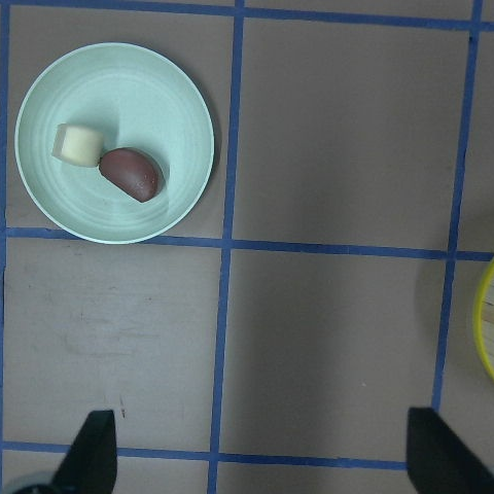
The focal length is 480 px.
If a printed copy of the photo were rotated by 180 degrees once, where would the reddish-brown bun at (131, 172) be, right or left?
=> Right.
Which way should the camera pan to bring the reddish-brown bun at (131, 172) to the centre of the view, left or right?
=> Left.
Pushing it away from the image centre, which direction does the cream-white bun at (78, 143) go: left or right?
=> Left.
